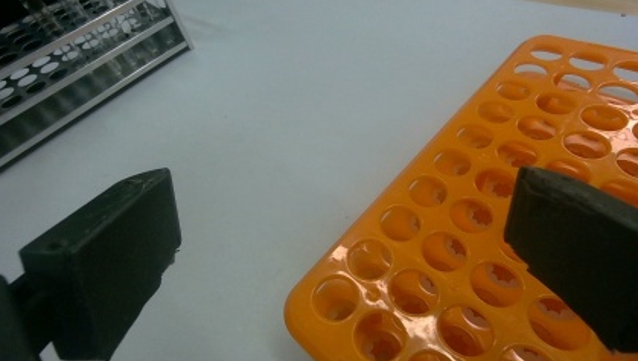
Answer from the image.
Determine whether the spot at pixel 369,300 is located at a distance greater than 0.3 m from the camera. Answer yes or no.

no

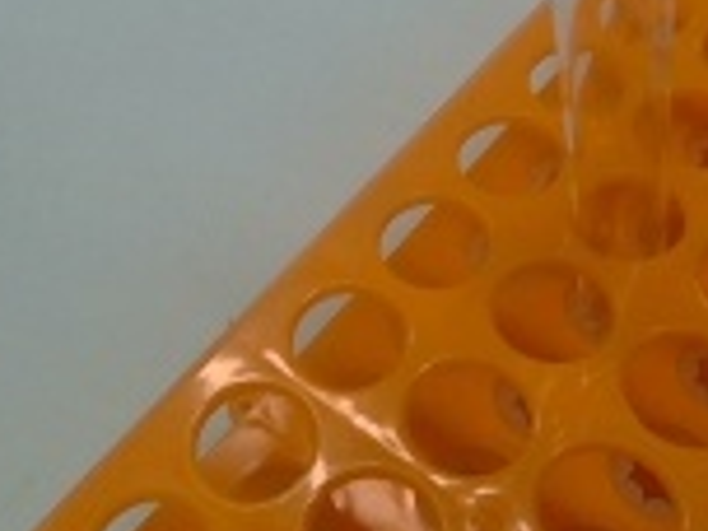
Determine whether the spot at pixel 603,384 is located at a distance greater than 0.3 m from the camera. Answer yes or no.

no

